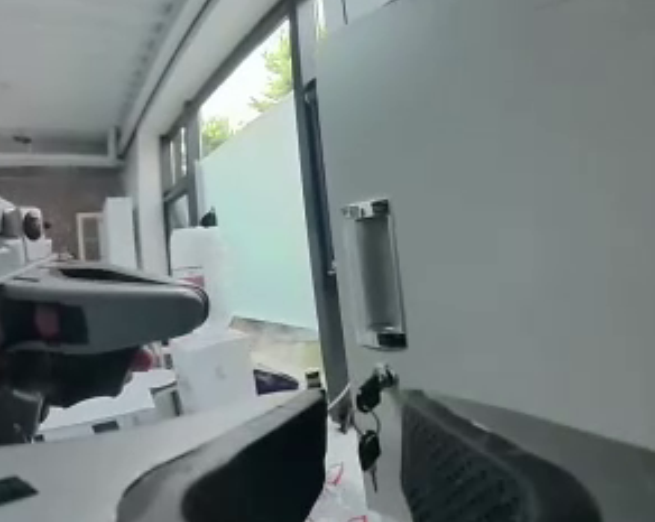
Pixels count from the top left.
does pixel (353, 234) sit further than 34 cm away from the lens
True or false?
false
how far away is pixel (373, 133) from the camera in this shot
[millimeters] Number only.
236
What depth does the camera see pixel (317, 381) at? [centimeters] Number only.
156.4
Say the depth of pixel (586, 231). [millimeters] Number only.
150
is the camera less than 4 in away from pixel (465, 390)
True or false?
false
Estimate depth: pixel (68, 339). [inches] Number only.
6.1
